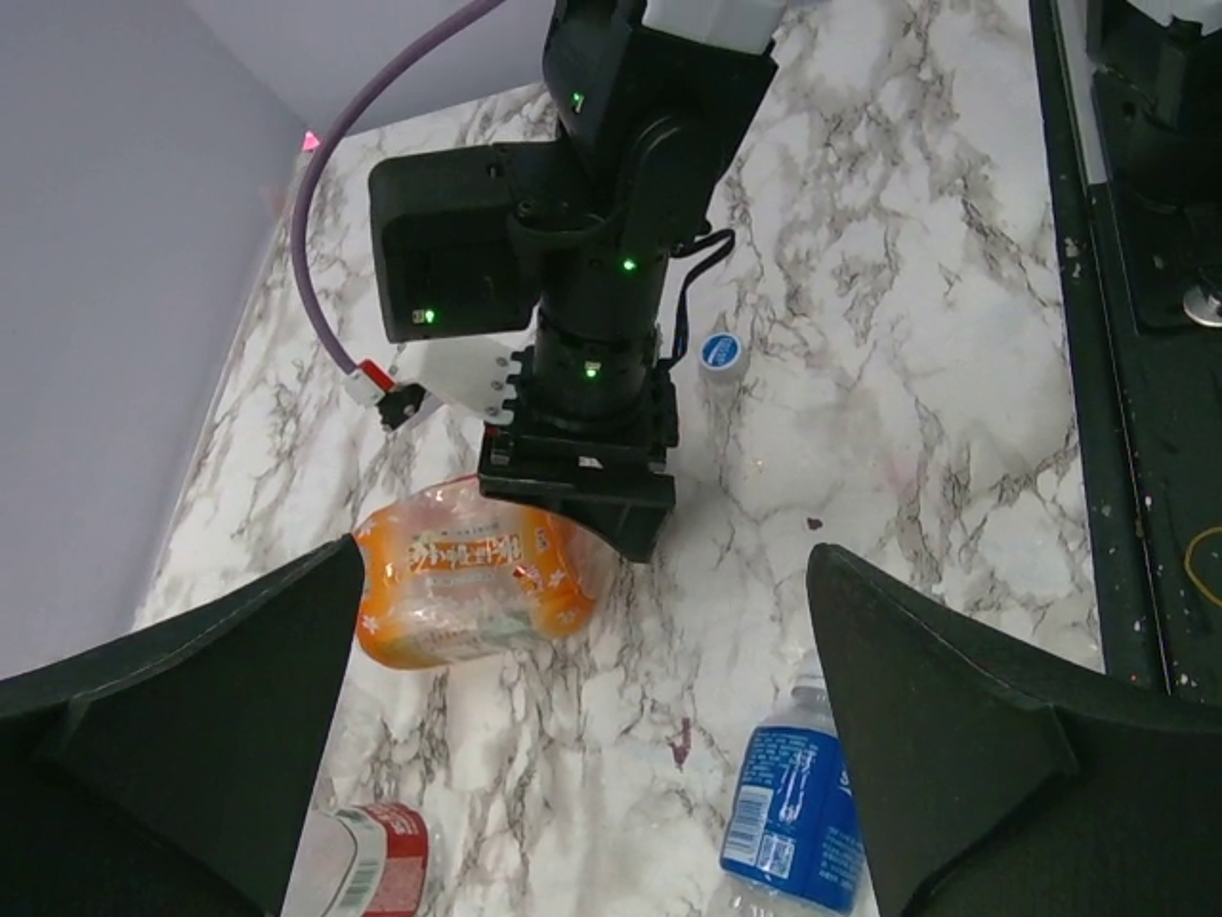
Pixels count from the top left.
### Need the closer of the bottle at (791,849) and the white cap at (722,354) to the camera.
the bottle

### Planning a pinch grasp on the white cap at (722,354): how wide is it (centimeters)?
3.2 cm

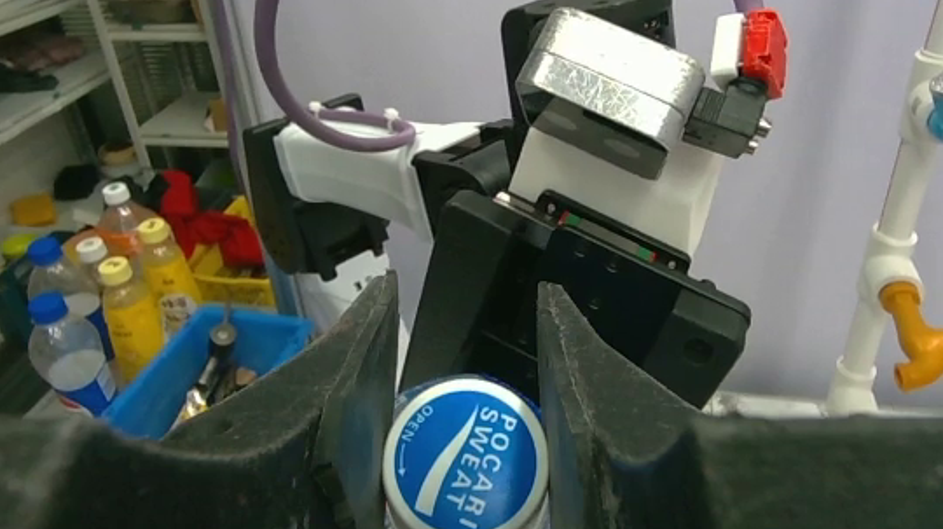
### Need the closer of the plain bottle at (67,350) and the white cap at (117,192) to the camera.
the plain bottle

